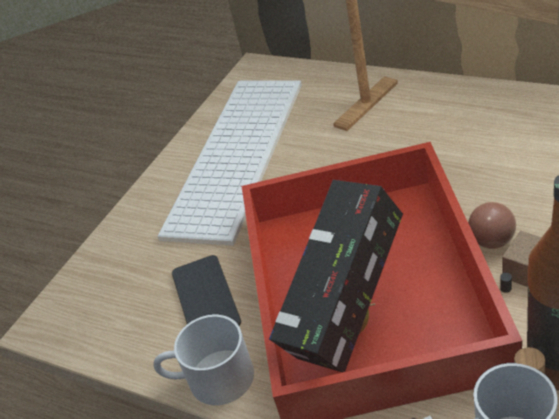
In this picture, how far from the camera is the ball at (493, 224) (inches)? Number only. 44.1
I need to know which is nearer the camera, the cap at (506, 282) or the keyboard at (231, 163). cap
How far would I have to move to get from the spot at pixel (64, 381) to the cap at (506, 282) in a straight line (inches)? Number only. 56.8
What distance is the spot at pixel (262, 161) from the camera at (inches)? Number only. 54.9
